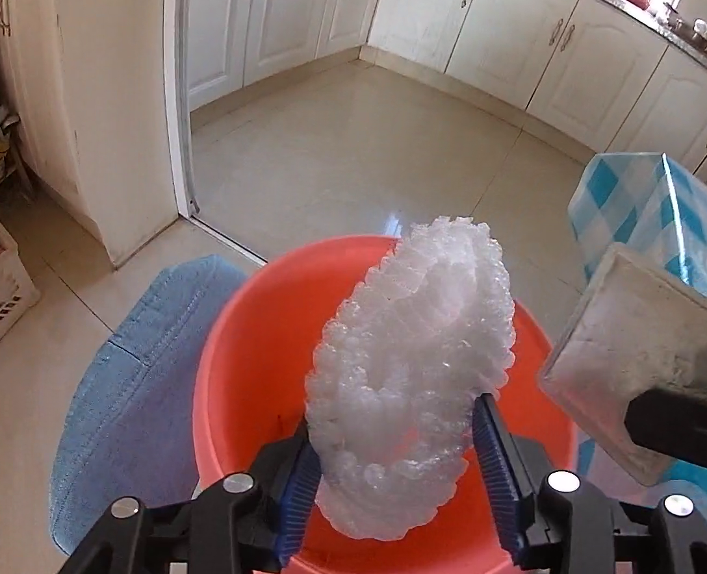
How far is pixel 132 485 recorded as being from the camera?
0.611 feet

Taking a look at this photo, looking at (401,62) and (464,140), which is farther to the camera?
(401,62)

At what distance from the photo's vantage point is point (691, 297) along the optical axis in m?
0.085

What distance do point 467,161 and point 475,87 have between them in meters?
0.544

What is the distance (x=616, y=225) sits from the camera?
0.424 meters

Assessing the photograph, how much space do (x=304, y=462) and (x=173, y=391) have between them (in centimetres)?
17.3

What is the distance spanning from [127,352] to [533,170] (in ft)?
5.044

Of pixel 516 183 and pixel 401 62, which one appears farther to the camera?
pixel 401 62

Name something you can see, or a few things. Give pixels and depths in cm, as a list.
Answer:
- blue cushioned stool [128,394]: 20.3 cm

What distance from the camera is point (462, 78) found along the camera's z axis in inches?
62.89

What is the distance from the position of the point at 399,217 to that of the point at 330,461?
3.367 ft

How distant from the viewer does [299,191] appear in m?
1.073

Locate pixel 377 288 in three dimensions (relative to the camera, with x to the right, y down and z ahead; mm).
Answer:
(7, 0, 111)

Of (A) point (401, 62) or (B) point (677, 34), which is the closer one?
(B) point (677, 34)

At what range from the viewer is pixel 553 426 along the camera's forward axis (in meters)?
0.207

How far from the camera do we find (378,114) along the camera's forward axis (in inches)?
56.25

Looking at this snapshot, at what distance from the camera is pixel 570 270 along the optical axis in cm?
108.7

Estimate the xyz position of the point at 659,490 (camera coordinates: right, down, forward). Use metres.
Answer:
(0.114, 0.077, 0.103)
